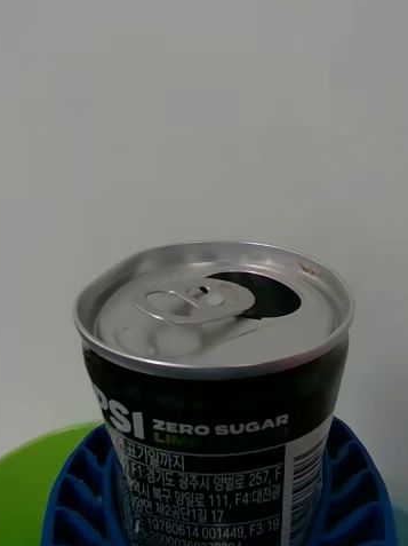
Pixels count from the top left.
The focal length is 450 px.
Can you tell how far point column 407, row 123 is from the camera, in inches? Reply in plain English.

The range from the camera to point column 407, row 123 is 6.1 in.

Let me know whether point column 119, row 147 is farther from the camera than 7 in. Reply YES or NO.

YES

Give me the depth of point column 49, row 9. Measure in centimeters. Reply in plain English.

Point column 49, row 9 lies at roughly 23.9 cm from the camera.

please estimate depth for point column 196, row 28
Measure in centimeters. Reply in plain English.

Point column 196, row 28 is at a depth of 19.2 cm.

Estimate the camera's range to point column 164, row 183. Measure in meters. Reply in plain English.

The camera sees point column 164, row 183 at a depth of 0.237 m.

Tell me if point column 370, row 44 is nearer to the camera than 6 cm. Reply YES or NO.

NO

